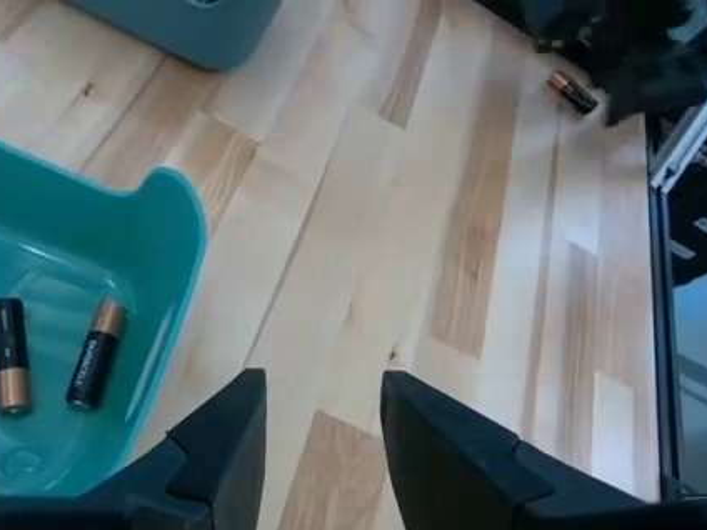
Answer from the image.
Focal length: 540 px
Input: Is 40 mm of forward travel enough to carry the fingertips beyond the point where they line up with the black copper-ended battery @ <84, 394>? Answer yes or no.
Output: no
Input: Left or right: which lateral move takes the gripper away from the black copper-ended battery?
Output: right
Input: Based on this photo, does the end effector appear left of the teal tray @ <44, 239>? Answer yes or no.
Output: no
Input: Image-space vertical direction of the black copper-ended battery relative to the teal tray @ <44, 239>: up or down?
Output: down
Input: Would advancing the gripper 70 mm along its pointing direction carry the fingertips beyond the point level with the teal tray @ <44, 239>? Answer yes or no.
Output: no
